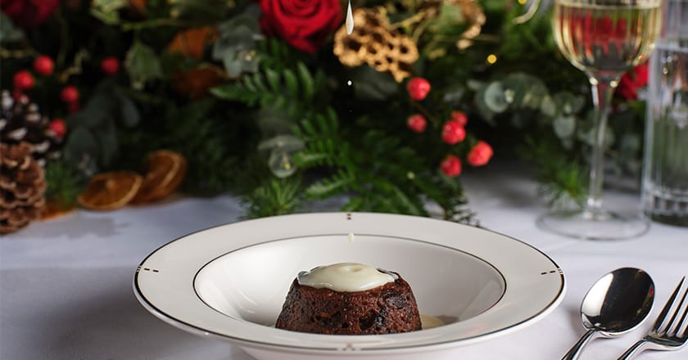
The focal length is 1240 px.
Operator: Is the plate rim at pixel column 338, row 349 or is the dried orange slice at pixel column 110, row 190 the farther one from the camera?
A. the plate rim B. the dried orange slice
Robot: B
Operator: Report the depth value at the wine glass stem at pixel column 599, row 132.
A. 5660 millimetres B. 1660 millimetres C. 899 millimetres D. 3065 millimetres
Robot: C
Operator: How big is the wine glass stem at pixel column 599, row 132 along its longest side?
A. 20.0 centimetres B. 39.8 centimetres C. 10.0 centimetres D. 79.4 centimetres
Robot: C
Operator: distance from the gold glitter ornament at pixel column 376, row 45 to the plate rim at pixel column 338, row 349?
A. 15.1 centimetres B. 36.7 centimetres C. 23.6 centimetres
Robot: B
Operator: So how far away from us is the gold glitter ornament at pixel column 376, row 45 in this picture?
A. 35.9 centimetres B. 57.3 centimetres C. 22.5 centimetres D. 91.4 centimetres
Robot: D
